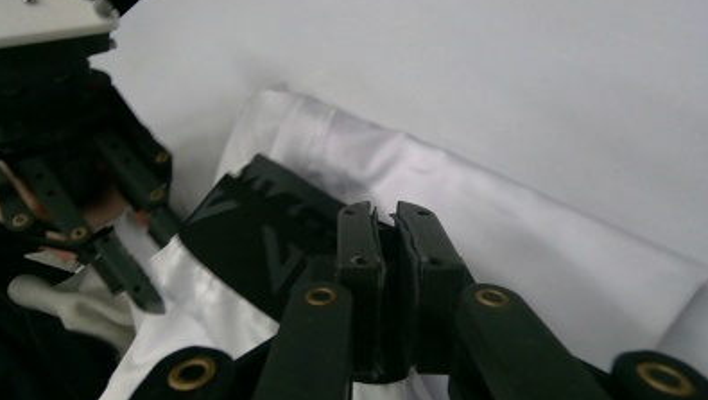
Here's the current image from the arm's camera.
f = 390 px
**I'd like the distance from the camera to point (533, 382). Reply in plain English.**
From where the picture was taken, point (533, 382) is about 5.1 cm away.

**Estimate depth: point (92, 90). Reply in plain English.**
From the viewpoint of this photo, point (92, 90) is 19.9 cm away.

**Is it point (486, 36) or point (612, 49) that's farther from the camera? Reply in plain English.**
Looking at point (486, 36) and point (612, 49), the one further back is point (486, 36).

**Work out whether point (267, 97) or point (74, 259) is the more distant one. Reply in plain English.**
Between point (267, 97) and point (74, 259), the greater distance from the camera belongs to point (267, 97).

